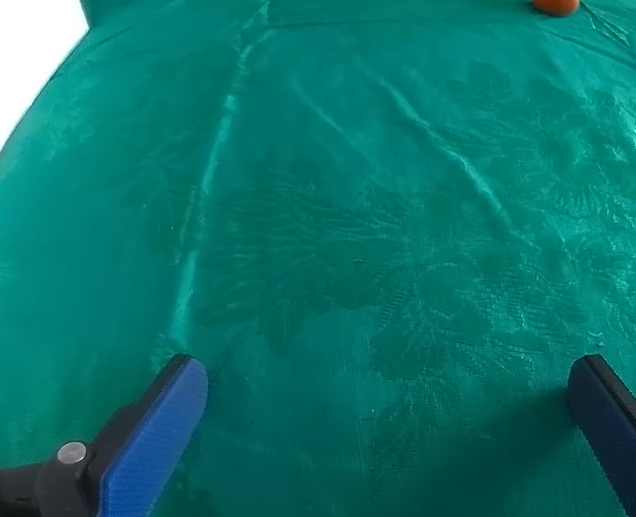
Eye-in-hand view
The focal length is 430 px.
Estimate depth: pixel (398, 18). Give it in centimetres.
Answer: ~23 centimetres
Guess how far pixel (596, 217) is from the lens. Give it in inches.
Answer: ~5 inches
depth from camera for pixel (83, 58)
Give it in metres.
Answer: ~0.27 metres
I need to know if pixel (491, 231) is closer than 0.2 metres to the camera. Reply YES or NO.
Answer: YES
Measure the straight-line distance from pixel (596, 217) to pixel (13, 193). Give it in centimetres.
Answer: ~27 centimetres
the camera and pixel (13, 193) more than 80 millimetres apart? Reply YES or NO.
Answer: YES
